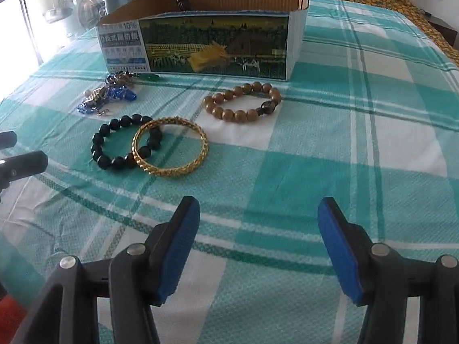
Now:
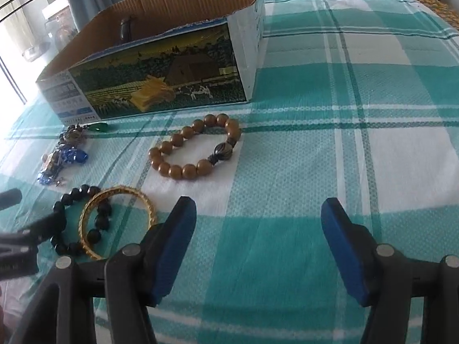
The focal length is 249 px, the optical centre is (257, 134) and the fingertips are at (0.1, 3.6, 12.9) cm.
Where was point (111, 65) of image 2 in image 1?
[183, 26]
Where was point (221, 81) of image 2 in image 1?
[270, 59]
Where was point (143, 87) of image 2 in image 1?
[204, 50]
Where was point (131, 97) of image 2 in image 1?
[190, 56]
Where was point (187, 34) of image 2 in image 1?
[257, 16]
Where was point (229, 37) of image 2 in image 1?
[287, 28]
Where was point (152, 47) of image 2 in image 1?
[225, 19]
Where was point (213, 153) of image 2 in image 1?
[260, 107]
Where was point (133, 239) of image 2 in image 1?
[183, 160]
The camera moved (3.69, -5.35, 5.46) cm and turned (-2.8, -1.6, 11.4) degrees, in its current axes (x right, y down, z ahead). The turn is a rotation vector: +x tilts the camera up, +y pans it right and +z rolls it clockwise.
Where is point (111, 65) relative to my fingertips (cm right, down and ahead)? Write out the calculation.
In image 1: (183, 26)
Lens distortion: too large to triangulate
Depth ≈ 20.2 cm
Right of the camera ≈ -13.9 cm
Down from the camera ≈ -6.5 cm
Offset = (right, down, depth) − fingertips = (-13.9, -6.5, 20.2) − (0.1, 3.6, 12.9) = (-14.0, -10.1, 7.3) cm
Between the fingers? no
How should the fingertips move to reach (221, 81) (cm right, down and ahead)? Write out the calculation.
In image 1: (270, 59)
Lens distortion: small
With the camera's turn undone = (270, 59) rotated by (2.8, 1.6, -11.4) degrees = (261, 44)
Parallax in x = 261 − 221 = 40 px
Pixels from centre = 261 − 257 = 4 px
Depth = (focal length × move right − pixels from centre × move ahead) / parallax = (249 × 3.69 − 4 × 5.46) / 40 = (918.81 − 21.84) / 40 = 896.97 / 40 = 22.4 cm
Right of the camera = (x − centre x) × depth / focal length = (221 − 257) × 22.4 / 249 = -3.2 cm
Down from the camera = (y − centre y) × depth / focal length = (81 − 134) × 22.4 / 249 = -4.8 cm
Offset = (right, down, depth) − fingertips = (-3.2, -4.8, 22.4) − (0.1, 3.6, 12.9) = (-3.3, -8.4, 9.5) cm
Between the fingers? no
